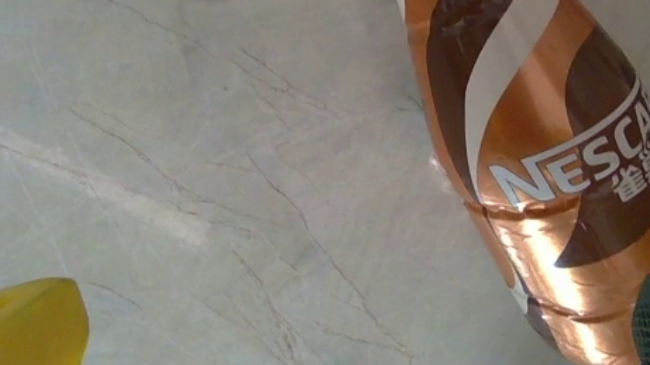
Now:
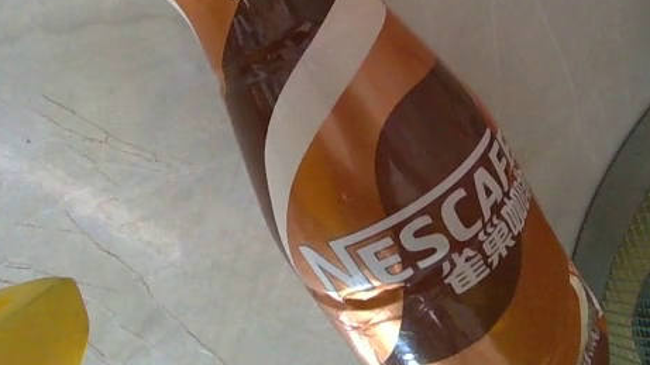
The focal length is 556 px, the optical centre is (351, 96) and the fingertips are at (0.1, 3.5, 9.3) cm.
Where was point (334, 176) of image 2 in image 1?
[531, 105]
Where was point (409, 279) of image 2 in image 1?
[586, 189]
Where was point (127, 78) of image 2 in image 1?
[309, 36]
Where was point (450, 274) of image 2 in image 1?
[618, 185]
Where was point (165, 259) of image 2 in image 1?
[322, 197]
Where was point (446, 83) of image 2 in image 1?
[604, 39]
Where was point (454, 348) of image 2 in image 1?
[608, 253]
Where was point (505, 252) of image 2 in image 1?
out of view
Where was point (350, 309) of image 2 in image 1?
[529, 218]
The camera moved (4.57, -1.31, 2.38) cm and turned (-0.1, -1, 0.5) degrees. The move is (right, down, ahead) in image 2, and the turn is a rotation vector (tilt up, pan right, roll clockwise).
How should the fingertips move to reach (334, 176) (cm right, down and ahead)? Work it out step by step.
Match in image 1: (531, 105)
Lens distortion: small
Corrected for the turn = (531, 105) rotated by (0.1, 1, -0.5) degrees = (542, 102)
Shift in x = 542 - 334 = 208 px
Pixels from centre = 542 - 351 = 191 px
Depth = (focal length * move right - pixels from centre * move ahead) / shift = (556 * 4.57 - 191 * 2.38) / 208 = (2540.92 - 454.58) / 208 = 2086.34 / 208 = 10.0 cm
Right of the camera = (x - centre x) * depth / focal length = (334 - 351) * 10.0 / 556 = -0.3 cm
Down from the camera = (y - centre y) * depth / focal length = (176 - 96) * 10.0 / 556 = 1.4 cm
Offset = (right, down, depth) - fingertips = (-0.3, 1.4, 10.0) - (0.1, 3.5, 9.3) = (-0.4, -2.1, 0.7) cm
Is that point where the fingertips would close? no
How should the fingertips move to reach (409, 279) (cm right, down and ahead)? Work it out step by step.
Match in image 1: (586, 189)
Lens distortion: small
Corrected for the turn = (586, 189) rotated by (0.1, 1, -0.5) degrees = (598, 187)
Shift in x = 598 - 409 = 189 px
Pixels from centre = 598 - 351 = 247 px
Depth = (focal length * move right - pixels from centre * move ahead) / shift = (556 * 4.57 - 247 * 2.38) / 189 = (2540.92 - 587.86) / 189 = 1953.06 / 189 = 10.3 cm
Right of the camera = (x - centre x) * depth / focal length = (409 - 351) * 10.3 / 556 = 1.1 cm
Down from the camera = (y - centre y) * depth / focal length = (279 - 96) * 10.3 / 556 = 3.4 cm
Offset = (right, down, depth) - fingertips = (1.1, 3.4, 10.3) - (0.1, 3.5, 9.3) = (1.0, -0.1, 1.0) cm
Is that point where the fingertips would close? maybe
